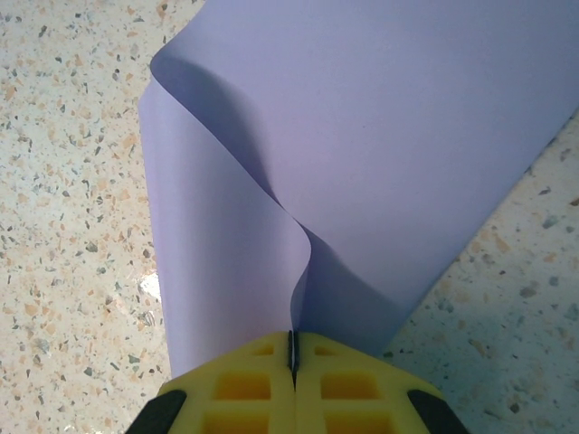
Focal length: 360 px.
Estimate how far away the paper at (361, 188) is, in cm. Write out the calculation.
Physical span ≈ 9.8 cm
Edges: (148, 188), (510, 188)
Span in pixels = 510 − 148 = 362 px
Depth = focal length × physical span ÷ span in pixels = 360 × 9.8 ÷ 362 = 9.7 cm
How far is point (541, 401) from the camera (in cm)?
8.1
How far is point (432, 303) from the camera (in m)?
0.087
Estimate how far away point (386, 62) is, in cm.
9.0
